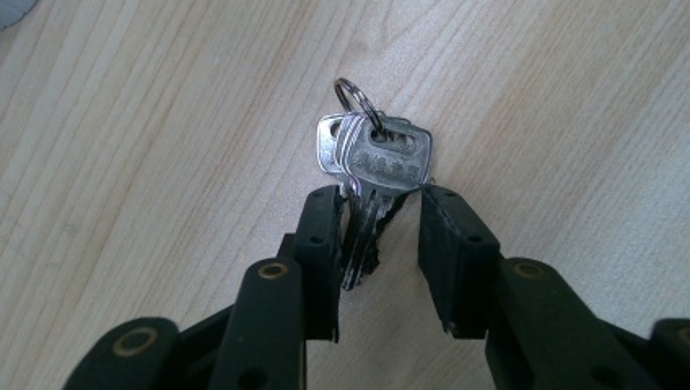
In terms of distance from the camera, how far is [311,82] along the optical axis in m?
0.117

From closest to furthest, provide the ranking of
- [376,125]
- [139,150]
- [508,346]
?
[508,346], [376,125], [139,150]

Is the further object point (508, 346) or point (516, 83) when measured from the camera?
point (516, 83)

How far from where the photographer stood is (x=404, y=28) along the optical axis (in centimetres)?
11.2

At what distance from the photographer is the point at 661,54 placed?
100mm

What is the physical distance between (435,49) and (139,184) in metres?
0.113

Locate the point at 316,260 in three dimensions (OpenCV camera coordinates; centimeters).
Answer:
(-0.6, 1.4, 7.3)

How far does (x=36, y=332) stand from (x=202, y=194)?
8.9 centimetres

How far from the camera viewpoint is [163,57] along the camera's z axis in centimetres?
12.6

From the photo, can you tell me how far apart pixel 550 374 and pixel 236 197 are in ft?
0.335

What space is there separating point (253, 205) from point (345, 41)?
0.063 m

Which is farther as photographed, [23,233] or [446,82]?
[23,233]

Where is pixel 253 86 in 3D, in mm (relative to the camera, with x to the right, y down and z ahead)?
(-32, -37, 121)

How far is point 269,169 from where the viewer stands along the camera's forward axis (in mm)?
120

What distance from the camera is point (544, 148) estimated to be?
10.5cm

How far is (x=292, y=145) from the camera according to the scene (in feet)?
0.389

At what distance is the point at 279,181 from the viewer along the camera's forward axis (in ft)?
0.392

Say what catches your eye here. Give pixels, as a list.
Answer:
- ring (355, 101)
